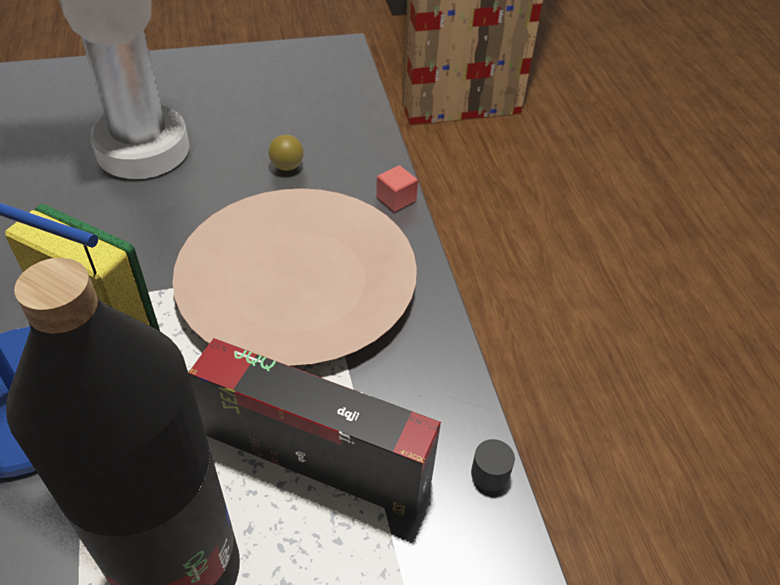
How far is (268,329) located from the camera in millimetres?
700

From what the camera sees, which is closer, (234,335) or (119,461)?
(119,461)

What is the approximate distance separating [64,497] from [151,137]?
1.767 ft

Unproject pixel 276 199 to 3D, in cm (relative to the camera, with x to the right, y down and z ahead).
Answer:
(-12.1, -9.9, 80.1)

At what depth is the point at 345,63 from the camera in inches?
39.99

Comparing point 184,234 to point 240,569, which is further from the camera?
point 184,234

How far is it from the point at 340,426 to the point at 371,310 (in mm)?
193

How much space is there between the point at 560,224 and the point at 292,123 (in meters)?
1.055

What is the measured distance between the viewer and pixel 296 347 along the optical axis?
677mm

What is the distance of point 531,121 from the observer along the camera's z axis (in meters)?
2.111

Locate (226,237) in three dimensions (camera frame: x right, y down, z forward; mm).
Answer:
(-167, -56, 768)

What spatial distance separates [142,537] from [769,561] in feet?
3.985

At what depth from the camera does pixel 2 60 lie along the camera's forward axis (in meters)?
2.228

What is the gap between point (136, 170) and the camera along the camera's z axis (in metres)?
0.830

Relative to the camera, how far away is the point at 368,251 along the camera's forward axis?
0.767 metres

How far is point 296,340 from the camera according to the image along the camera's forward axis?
2.255ft

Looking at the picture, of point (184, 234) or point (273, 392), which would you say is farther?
point (184, 234)
